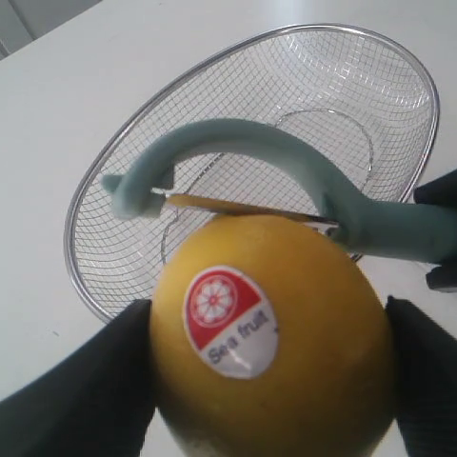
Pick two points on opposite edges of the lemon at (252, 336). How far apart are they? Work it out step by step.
True size ~ 5.3 cm
Edge pixels: (150, 336), (390, 336)
Apparent size = 390 - 150 = 240 px
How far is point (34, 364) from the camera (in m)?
0.342
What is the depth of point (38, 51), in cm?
57.0
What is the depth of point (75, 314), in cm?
36.0
